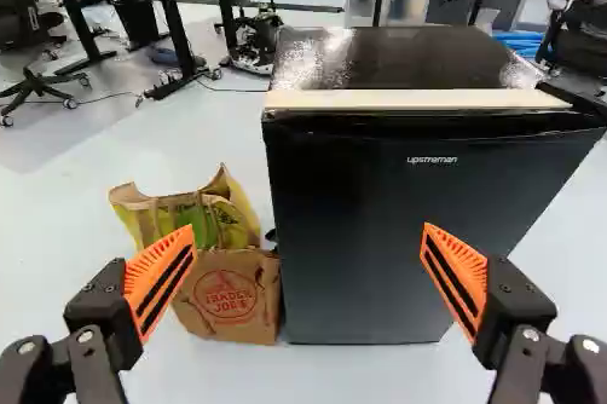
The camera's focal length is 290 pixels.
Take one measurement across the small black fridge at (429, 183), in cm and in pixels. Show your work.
Physical size ≈ 44.2 cm
Edges: (271, 187), (564, 181)
Size in the image = sqrt((564 - 271)^2 + (187 - 181)^2) = 293 px
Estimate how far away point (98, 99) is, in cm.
206.1
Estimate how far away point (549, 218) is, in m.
1.223
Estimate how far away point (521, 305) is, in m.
0.113
